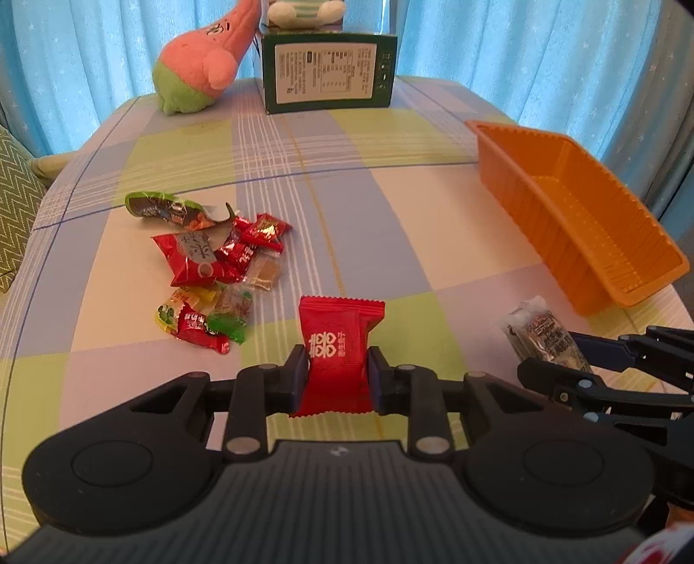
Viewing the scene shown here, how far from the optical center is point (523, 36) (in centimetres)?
56.7

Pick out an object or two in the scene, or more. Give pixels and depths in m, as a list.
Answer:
- red foil snack packet [336,354]: 0.144 m

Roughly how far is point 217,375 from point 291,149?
0.279 m

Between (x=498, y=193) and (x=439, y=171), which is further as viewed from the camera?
(x=439, y=171)

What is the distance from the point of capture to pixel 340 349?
145 millimetres

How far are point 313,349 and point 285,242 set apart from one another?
0.483 ft

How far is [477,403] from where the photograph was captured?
76 millimetres

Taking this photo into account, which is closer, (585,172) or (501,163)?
(501,163)

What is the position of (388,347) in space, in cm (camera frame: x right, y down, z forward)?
(3.4, 5.0, 21.7)

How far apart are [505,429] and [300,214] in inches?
10.45

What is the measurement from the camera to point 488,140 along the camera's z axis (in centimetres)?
30.0

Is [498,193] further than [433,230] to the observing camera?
Yes

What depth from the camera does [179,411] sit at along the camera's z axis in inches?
2.73

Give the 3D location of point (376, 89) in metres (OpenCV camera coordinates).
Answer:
(0.060, -0.295, 0.455)

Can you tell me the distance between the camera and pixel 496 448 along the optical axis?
5.5 cm

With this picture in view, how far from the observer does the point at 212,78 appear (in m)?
0.388

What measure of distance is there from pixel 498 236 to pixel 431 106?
0.343m

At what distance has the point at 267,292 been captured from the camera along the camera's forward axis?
239 millimetres
